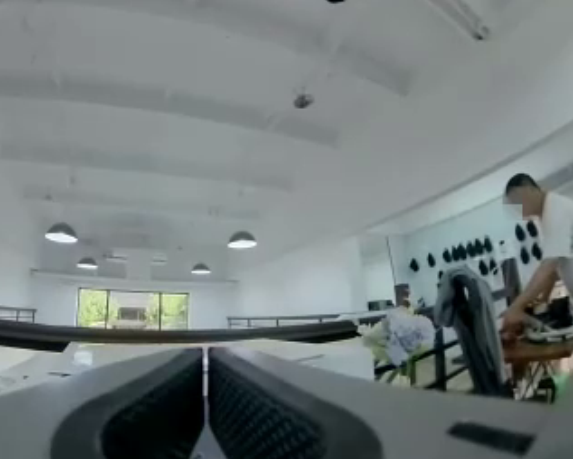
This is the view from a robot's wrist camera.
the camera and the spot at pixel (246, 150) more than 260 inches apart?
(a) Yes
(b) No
b
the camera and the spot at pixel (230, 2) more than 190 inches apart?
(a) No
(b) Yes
a
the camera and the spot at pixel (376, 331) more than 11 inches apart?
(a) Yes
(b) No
a
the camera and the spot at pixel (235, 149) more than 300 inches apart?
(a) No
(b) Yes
a
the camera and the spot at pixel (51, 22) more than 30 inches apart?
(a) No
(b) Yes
b
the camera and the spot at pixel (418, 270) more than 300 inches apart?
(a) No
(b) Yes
a
